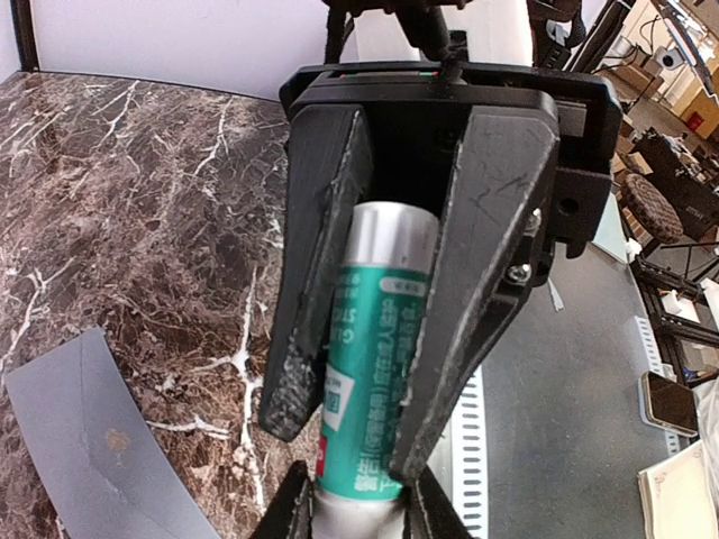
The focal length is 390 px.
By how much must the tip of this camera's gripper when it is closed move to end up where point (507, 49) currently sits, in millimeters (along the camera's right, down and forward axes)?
(56, -136, 26)

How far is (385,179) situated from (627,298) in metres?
0.62

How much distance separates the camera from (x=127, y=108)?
47.2 centimetres

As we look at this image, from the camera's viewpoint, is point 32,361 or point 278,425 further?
point 32,361

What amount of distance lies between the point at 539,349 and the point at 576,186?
37.2cm

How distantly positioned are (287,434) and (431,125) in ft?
0.26

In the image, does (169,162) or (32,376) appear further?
(169,162)

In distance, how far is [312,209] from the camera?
3.27 inches

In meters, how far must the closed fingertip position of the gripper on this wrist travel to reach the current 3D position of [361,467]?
0.02

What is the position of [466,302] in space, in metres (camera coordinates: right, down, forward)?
(0.021, 0.006, 0.067)

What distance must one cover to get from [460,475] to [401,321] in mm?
301

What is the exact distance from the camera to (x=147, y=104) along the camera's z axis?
1.597 feet

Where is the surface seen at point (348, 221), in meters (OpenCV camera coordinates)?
(0.000, -0.011, 0.086)

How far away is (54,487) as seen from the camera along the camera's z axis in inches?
8.15

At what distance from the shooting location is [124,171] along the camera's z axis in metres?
0.40

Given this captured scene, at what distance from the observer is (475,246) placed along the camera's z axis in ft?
0.23

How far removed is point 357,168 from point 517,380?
371mm

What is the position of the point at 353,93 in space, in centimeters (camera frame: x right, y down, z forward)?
(0.1, -4.6, 9.4)

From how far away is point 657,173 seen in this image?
95.12 inches

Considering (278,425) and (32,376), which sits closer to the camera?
(278,425)

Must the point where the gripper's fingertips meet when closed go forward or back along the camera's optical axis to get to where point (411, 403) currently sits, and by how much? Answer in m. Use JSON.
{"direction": "back", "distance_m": 0.027}

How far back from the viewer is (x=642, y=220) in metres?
1.09

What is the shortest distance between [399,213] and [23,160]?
21.63 inches

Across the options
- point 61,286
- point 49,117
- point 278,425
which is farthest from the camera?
point 49,117

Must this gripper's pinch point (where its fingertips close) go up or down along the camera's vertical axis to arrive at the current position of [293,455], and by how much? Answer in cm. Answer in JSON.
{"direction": "down", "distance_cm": 9.5}

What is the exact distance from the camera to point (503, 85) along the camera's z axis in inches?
3.58

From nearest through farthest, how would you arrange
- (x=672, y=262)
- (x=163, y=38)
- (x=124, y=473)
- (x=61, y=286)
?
1. (x=124, y=473)
2. (x=61, y=286)
3. (x=163, y=38)
4. (x=672, y=262)
